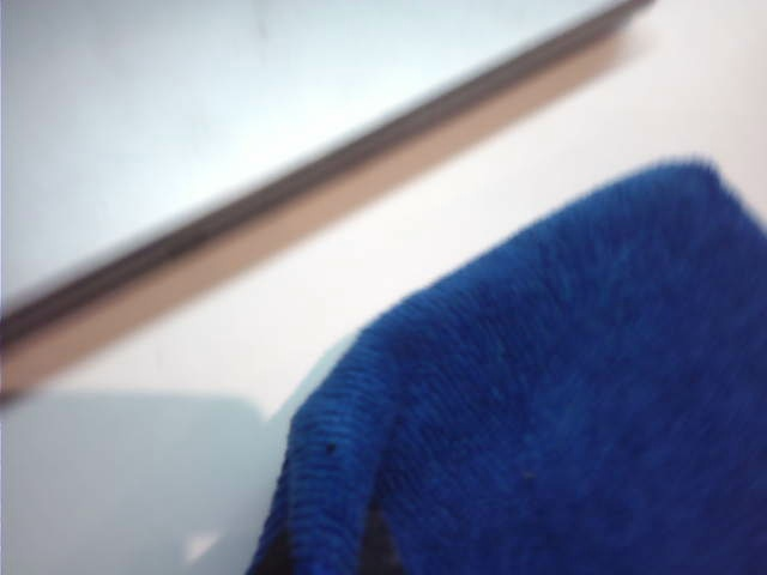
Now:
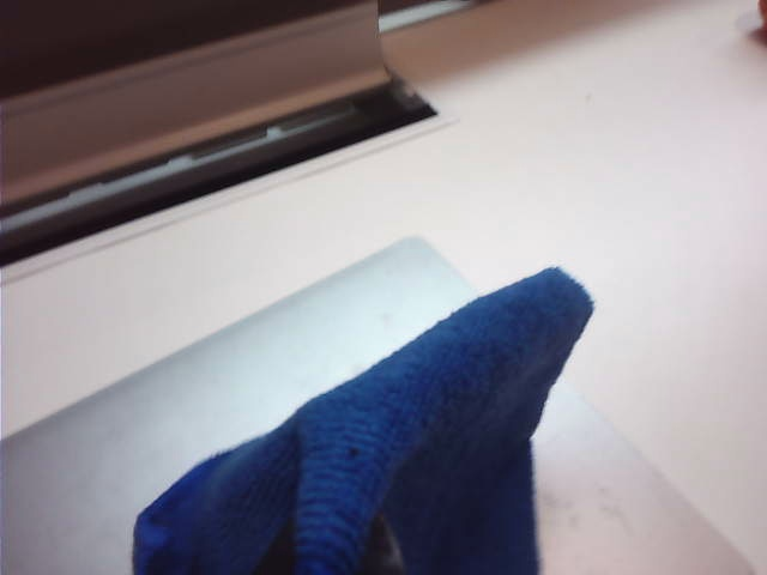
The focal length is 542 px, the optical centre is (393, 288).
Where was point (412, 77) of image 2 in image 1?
out of view
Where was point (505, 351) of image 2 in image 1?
moved
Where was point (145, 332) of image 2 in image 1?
out of view
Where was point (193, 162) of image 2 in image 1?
out of view
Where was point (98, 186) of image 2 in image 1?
out of view
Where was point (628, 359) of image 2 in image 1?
out of view
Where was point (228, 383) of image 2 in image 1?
out of view
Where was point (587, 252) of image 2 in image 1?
out of view
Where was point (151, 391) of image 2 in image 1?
out of view
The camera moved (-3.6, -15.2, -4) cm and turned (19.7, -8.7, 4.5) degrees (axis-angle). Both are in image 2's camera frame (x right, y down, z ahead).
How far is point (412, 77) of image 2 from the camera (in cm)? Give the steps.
Same point in image 1: out of view, so can't triangulate
Depth by eye ≈ 47.7 cm
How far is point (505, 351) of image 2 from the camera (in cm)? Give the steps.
Same point in image 1: it moved, so can't triangulate
Depth by eye ≈ 12.5 cm
